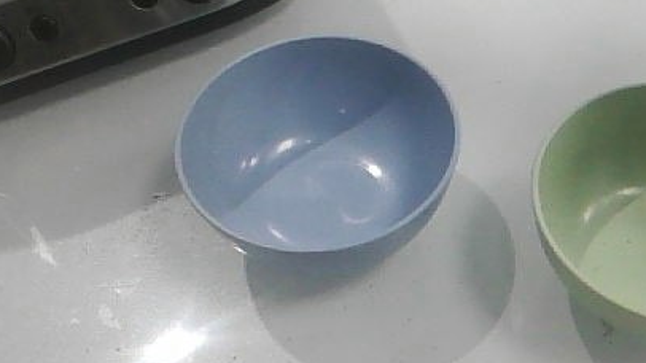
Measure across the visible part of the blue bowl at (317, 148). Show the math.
True size ~ 13.2 cm
Edge pixels: (178, 152), (457, 137)
Size in pixels = sqrt((457 - 178)**2 + (152 - 137)**2) = 279 px
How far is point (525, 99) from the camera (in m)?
0.454
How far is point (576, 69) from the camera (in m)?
0.466
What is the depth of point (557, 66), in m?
0.467
